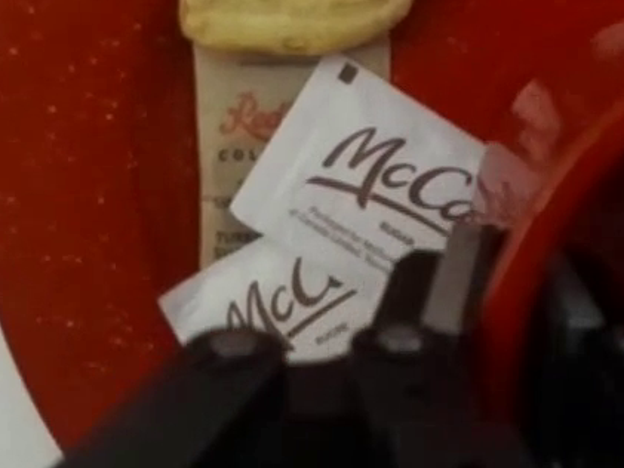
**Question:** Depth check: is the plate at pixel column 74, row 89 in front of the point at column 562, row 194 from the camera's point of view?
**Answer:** No

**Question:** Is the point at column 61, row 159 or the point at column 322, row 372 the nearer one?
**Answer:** The point at column 322, row 372

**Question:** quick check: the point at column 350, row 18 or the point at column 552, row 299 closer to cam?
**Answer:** The point at column 552, row 299

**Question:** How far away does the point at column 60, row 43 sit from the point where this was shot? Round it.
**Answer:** 23 cm

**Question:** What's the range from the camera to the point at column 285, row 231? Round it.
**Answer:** 23 cm

